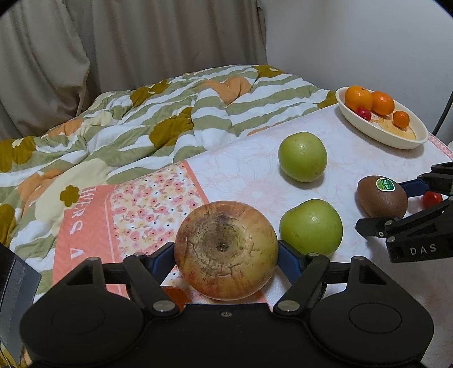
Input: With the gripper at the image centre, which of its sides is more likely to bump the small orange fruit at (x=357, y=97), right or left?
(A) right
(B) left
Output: (A)
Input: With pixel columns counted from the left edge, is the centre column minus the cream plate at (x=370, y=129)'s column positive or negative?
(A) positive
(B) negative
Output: (B)
